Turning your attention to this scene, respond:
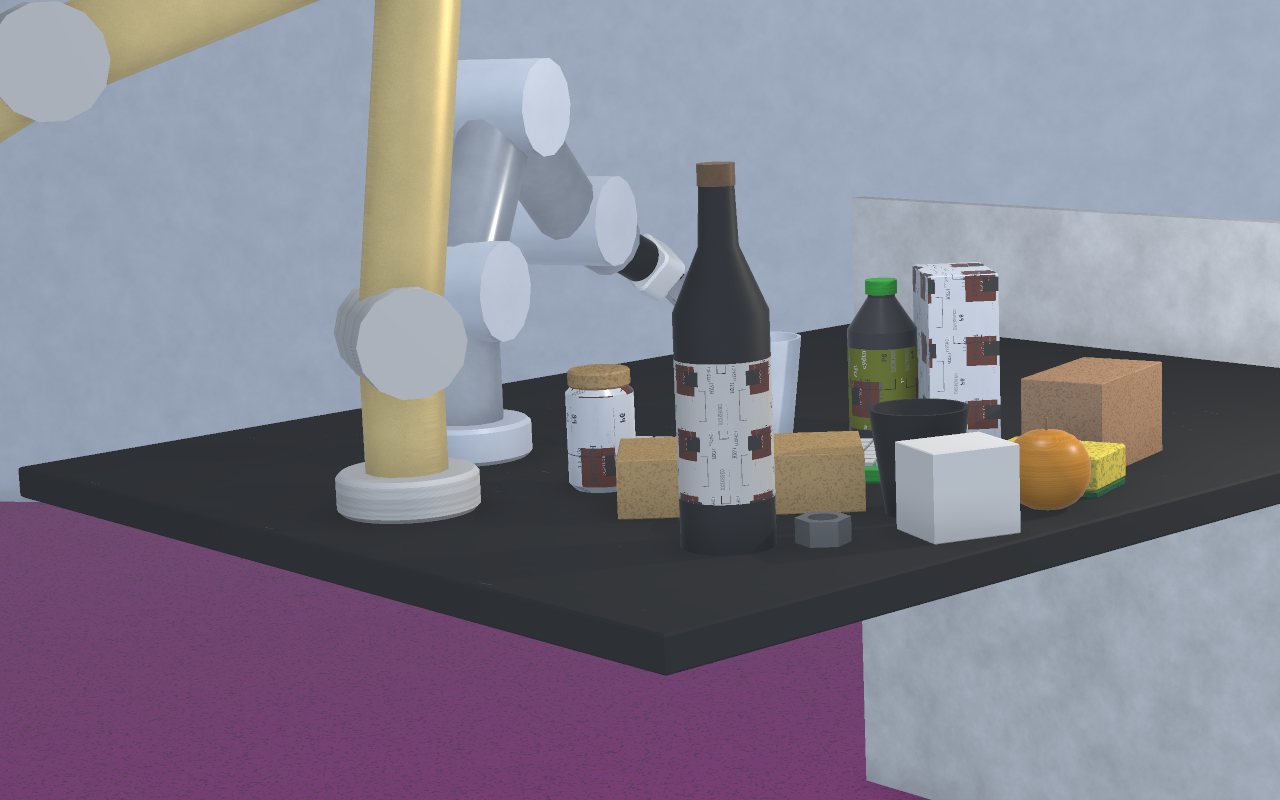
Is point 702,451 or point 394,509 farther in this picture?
point 394,509

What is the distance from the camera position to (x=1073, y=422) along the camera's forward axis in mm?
2209

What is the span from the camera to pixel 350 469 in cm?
219.2

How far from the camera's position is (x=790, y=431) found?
240.4cm

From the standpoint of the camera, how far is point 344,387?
16.737 feet

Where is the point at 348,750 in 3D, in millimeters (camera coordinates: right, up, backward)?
(-404, -486, -3523)

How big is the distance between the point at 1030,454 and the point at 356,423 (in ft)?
2.716

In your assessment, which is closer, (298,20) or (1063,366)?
(1063,366)

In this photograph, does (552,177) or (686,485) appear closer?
(686,485)

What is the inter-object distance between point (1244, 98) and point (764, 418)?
2.855 meters

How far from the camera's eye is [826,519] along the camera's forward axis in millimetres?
2010

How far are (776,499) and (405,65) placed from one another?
47.2 cm

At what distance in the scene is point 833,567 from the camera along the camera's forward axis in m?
1.918

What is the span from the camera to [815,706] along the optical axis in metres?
3.640

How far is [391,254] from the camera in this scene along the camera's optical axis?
211.8 centimetres

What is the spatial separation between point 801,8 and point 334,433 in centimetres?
239.3

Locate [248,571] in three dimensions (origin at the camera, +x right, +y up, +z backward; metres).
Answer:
(-0.710, -0.311, -4.612)
